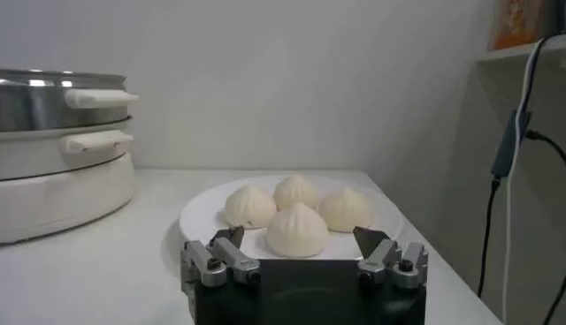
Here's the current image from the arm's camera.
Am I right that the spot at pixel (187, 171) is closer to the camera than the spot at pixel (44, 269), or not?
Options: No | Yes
No
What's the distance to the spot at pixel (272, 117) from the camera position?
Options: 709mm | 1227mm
709mm
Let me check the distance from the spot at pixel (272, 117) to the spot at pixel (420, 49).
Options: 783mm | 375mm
375mm
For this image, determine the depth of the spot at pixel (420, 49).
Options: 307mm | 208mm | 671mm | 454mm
671mm
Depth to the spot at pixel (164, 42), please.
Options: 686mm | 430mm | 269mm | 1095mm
686mm
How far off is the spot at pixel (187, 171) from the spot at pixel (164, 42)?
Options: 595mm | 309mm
309mm
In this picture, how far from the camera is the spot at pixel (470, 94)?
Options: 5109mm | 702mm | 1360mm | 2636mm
702mm
